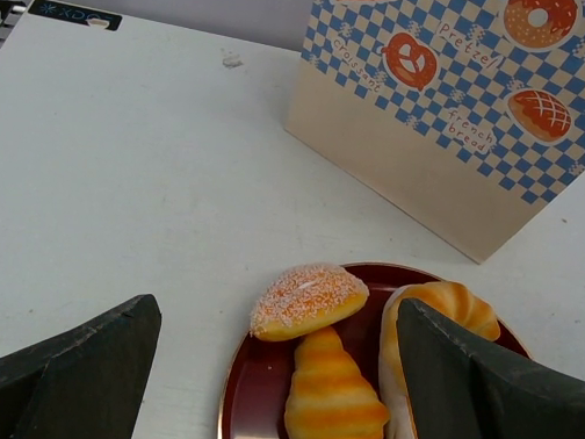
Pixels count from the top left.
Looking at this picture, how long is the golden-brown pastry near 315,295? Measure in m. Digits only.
0.097
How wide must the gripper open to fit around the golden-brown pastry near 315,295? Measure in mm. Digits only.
54
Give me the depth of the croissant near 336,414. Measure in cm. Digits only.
34.2
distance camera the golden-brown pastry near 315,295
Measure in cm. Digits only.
36.0
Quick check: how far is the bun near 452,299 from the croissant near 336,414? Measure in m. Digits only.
0.131
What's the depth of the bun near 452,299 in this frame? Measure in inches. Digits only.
14.6
